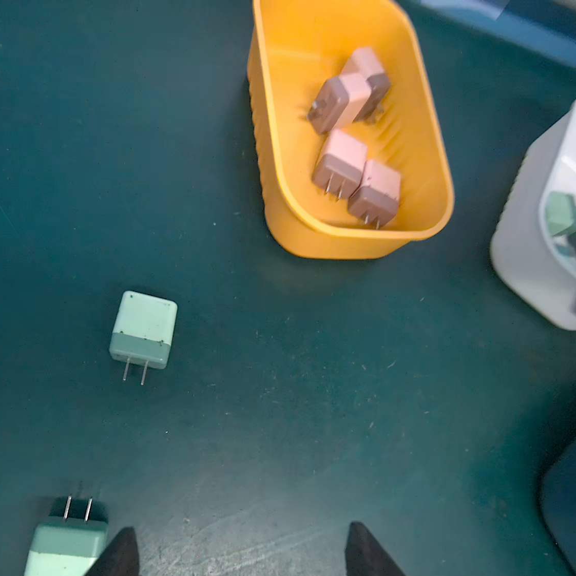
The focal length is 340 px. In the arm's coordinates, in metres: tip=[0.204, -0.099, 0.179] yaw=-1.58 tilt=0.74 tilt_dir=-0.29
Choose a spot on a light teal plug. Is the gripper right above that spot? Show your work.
Light teal plug: pixel (69, 540)
Where the gripper would land: (187, 453)
Error right in the picture: about -0.072 m
Error up in the picture: about -0.043 m
Picture right, in the arm's axes = (cos(yaw), sin(yaw)) = (cos(-1.58), sin(-1.58)) = (-0.009, -1.000)
Picture up, in the arm's axes = (-sin(yaw), cos(yaw)) = (1.000, -0.009)
Move = error right * picture right + error up * picture up = -0.072 * (-0.009, -1.000) + (-0.043) * (1.000, -0.009) = (-0.042, 0.072) m
Target = tip + move = (0.204, -0.099) + (-0.042, 0.072) = (0.162, -0.027) m
Distance to move = sqrt((-0.042)^2 + 0.072^2) = 0.083 m
Lined up (within 0.02 m)? 0.083 >= 0.02, so no
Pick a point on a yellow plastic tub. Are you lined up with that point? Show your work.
Yellow plastic tub: pixel (308, 35)
Where the gripper would land: (187, 453)
Error right in the picture: about 0.108 m
Error up in the picture: about 0.375 m
Picture right, in the arm's axes = (cos(yaw), sin(yaw)) = (cos(-1.58), sin(-1.58)) = (-0.009, -1.000)
Picture up, in the arm's axes = (-sin(yaw), cos(yaw)) = (1.000, -0.009)
Move = error right * picture right + error up * picture up = 0.108 * (-0.009, -1.000) + 0.375 * (1.000, -0.009) = (0.374, -0.111) m
Target = tip + move = (0.204, -0.099) + (0.374, -0.111) = (0.578, -0.210) m
Distance to move = sqrt(0.374^2 + (-0.111)^2) = 0.390 m
Lined up (within 0.02 m)? 0.390 >= 0.02, so no
